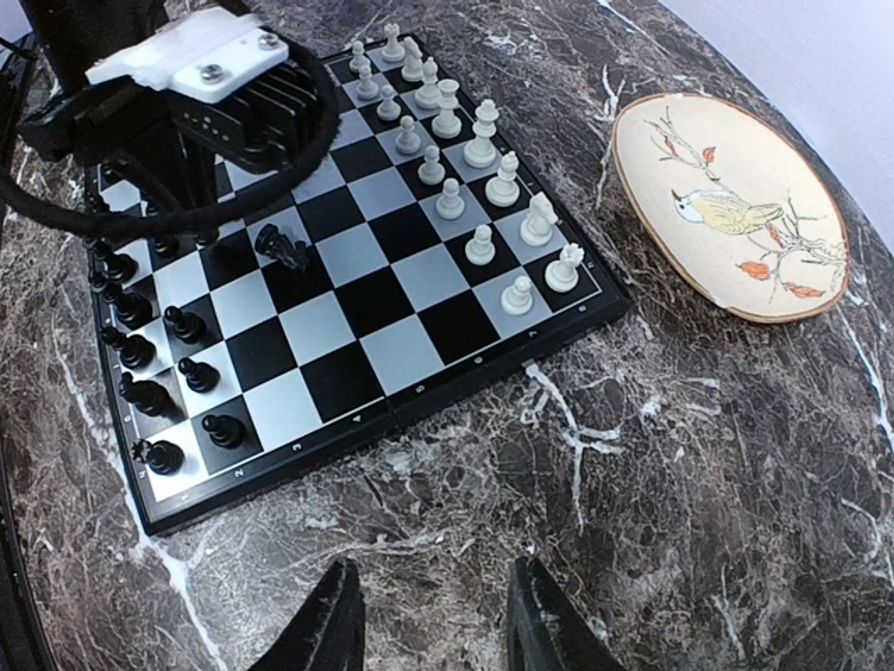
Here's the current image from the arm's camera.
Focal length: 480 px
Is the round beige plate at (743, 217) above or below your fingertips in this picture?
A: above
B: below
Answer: A
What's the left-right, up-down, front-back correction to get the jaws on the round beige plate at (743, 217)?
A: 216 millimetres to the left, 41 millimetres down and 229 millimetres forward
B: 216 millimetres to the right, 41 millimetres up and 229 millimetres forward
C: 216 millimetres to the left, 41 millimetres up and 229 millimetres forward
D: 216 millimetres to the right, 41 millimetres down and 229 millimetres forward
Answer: B
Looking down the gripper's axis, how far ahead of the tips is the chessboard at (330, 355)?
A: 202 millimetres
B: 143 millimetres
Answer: B
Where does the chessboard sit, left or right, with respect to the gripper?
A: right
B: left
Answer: B
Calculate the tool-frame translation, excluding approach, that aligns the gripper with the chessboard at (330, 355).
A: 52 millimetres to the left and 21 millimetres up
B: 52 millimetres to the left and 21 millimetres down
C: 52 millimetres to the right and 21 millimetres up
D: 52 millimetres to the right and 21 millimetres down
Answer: B
